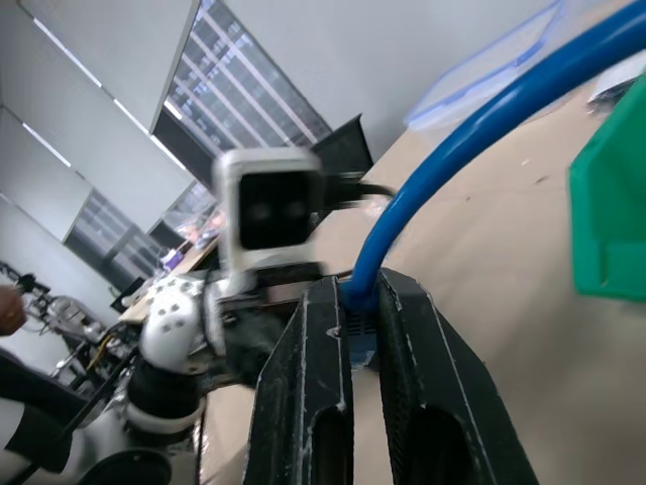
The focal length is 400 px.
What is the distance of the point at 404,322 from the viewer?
0.07 meters

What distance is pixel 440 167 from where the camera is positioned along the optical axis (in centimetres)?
6.5

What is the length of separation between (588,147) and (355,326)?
0.625ft

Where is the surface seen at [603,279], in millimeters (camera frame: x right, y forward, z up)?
(130, 180, -17)

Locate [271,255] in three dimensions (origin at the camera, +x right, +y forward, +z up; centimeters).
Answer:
(-2.3, 20.0, -0.6)

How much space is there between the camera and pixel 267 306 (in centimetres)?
20.5

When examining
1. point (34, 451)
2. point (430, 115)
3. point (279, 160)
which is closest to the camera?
point (279, 160)

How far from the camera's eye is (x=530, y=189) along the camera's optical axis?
1.121 feet

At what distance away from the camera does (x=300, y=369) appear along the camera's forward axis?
63 millimetres

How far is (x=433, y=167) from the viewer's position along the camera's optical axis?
2.57 inches

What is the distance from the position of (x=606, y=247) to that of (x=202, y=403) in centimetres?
29.1

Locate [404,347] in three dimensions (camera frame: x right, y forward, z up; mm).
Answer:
(14, 66, -17)

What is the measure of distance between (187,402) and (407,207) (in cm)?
28.9

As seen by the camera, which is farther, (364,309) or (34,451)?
(34,451)

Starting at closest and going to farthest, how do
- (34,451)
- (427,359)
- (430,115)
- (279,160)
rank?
(427,359)
(279,160)
(34,451)
(430,115)

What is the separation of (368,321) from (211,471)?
34.0cm

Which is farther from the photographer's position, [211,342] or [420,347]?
[211,342]

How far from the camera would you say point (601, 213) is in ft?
0.63

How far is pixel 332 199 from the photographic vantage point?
0.675 feet

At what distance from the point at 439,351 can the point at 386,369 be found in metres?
0.01

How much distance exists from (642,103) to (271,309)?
227 mm

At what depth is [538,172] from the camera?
0.35 meters

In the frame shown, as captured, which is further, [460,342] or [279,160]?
[279,160]
